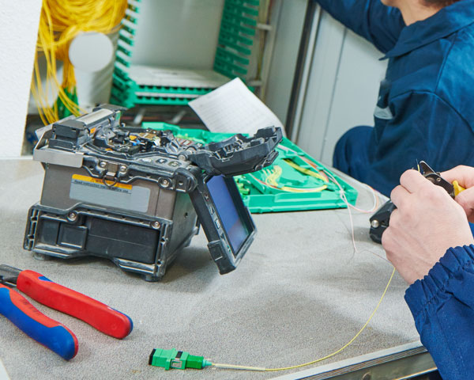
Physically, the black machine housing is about 9.1 in in length.
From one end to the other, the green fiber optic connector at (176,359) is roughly 2.2 in.
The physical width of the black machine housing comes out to 5.9 in.
